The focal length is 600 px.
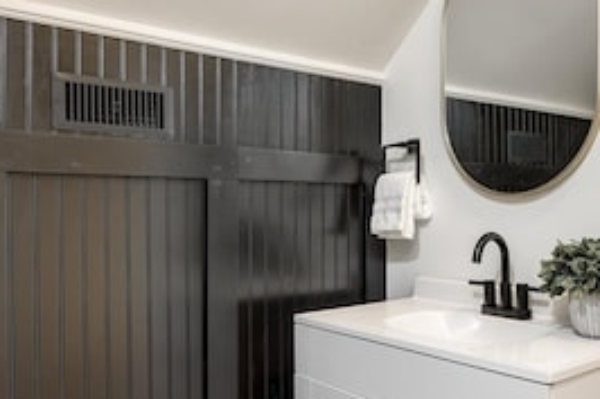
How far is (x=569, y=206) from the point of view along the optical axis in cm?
162

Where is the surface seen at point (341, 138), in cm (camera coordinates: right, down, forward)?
(16, -21, 210)

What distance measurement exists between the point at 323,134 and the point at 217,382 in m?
0.87

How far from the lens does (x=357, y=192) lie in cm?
215

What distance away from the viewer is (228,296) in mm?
1807

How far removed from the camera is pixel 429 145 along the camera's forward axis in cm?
204

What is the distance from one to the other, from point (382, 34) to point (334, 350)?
1.09 meters

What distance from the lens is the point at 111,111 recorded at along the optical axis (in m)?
1.62

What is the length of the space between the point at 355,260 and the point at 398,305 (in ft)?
0.82

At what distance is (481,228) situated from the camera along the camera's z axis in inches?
73.1

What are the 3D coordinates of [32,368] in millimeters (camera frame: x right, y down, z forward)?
(-636, 410, 1502)

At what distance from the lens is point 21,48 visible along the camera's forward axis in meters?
1.51

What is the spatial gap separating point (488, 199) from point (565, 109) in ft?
1.18

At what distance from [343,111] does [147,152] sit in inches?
29.6

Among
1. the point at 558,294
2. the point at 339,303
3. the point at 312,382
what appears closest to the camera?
the point at 558,294

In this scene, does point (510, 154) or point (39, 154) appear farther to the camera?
point (510, 154)

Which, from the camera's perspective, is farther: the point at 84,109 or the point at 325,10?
the point at 325,10

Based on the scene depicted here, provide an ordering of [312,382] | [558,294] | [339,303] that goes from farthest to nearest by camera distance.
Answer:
[339,303] > [312,382] > [558,294]

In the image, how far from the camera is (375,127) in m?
2.21

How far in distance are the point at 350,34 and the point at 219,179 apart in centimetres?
68

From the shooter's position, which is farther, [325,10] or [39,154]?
[325,10]

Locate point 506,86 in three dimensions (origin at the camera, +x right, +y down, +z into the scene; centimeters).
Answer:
(64, -34, 180)

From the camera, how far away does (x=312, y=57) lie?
2024 millimetres
